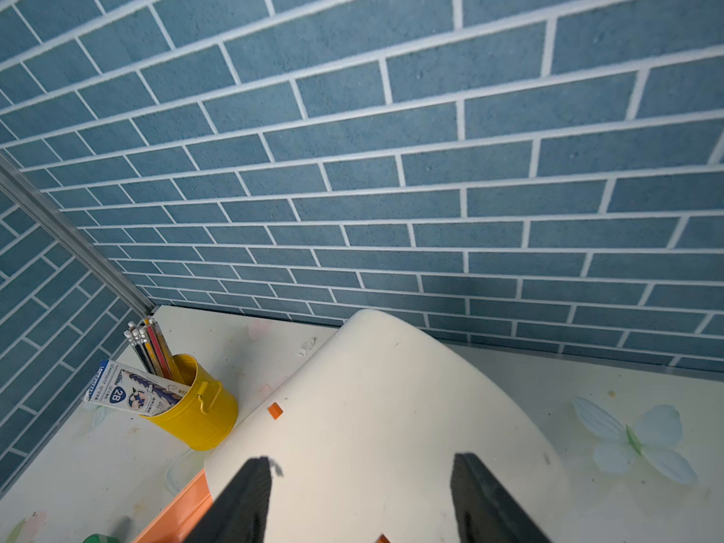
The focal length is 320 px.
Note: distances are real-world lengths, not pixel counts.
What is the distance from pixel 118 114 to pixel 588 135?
52.6 cm

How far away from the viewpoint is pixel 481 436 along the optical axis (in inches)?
7.62

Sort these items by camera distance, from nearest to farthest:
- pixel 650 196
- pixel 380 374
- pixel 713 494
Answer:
pixel 380 374, pixel 650 196, pixel 713 494

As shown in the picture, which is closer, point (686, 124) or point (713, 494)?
point (686, 124)

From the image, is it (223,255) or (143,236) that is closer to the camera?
(223,255)

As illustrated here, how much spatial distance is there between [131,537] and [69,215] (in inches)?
21.84

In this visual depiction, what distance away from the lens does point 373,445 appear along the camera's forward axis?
18.9 centimetres

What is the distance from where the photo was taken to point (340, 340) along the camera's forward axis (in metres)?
0.26

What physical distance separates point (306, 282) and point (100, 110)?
13.75 inches

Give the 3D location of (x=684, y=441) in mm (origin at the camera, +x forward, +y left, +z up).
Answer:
(364, -361, -178)

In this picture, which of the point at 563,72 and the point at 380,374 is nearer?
the point at 380,374

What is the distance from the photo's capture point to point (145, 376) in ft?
1.35

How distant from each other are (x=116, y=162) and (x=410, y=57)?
450 mm

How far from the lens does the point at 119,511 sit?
1.483 ft

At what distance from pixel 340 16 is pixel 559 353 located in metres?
0.48

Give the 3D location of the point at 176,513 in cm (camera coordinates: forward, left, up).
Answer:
(24.5, 14.9, -18.1)

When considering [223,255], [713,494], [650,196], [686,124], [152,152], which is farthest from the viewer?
[223,255]

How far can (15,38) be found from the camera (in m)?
0.38

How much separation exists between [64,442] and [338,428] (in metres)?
0.67

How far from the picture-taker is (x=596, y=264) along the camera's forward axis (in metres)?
0.36

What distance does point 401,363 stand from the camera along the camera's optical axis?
0.725ft

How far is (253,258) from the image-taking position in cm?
54.1

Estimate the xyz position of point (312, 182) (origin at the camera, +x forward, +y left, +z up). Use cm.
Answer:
(39.4, 6.1, 9.9)
